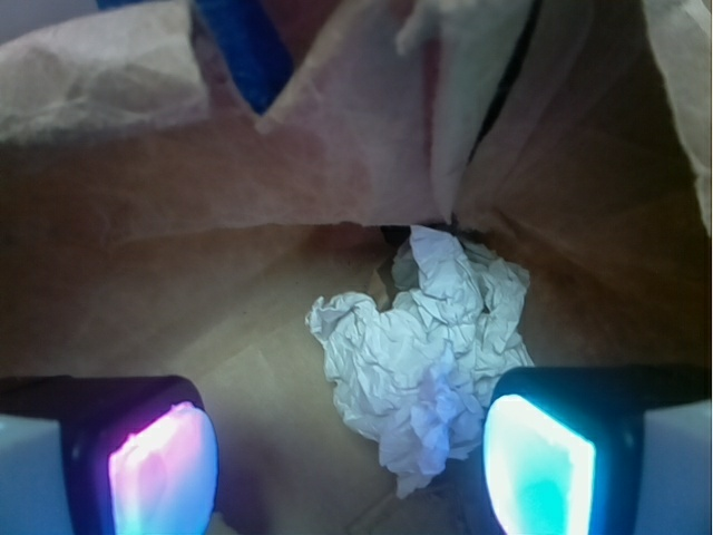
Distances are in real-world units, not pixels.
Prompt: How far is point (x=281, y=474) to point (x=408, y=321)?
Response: Approximately 6.5 centimetres

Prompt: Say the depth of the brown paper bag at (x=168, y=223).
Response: Approximately 8.5 centimetres

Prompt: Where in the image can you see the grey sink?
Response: Grey sink not found

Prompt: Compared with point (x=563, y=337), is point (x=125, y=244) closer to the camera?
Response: Yes

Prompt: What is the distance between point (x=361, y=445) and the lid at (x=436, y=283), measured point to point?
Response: Not visible

